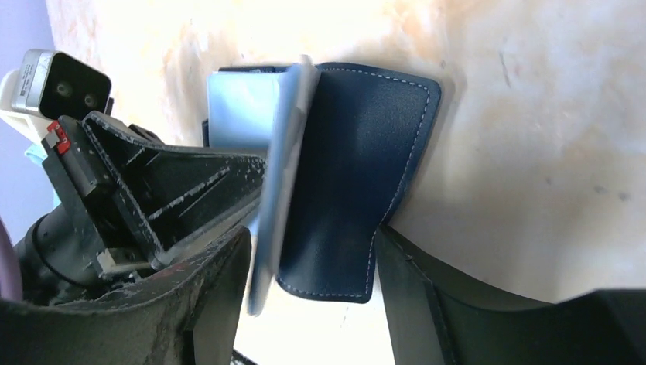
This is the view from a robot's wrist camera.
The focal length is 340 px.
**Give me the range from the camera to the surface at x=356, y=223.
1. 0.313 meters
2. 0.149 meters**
2

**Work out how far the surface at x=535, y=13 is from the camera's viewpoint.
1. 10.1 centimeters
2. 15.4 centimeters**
1

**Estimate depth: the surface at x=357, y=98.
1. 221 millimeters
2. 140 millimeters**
2

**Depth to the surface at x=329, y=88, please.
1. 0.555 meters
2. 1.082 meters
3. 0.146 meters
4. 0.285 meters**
3

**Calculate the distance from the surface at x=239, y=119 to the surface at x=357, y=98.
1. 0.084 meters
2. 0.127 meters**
1

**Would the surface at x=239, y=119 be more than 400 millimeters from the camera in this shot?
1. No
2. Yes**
1

